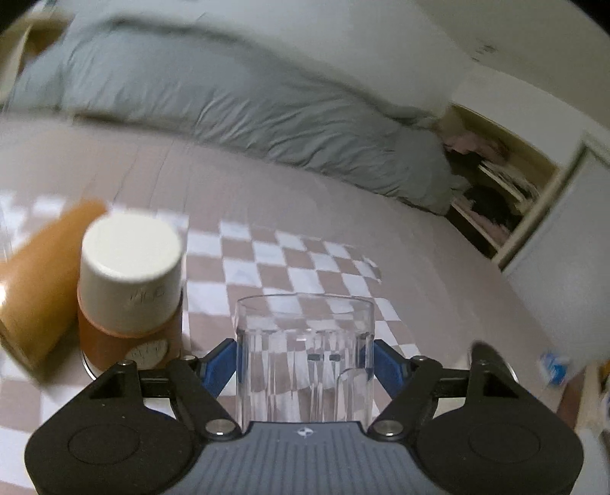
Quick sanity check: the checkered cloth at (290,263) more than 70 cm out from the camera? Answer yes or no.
no
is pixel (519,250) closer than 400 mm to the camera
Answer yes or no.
no
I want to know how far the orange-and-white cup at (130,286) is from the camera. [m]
Looks like 0.108 m.
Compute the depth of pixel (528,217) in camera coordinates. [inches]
Roughly 36.9 in from the viewpoint.
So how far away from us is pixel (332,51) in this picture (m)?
0.945 m from the camera.
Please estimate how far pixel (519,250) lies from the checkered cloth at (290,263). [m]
About 1.208 m apart.
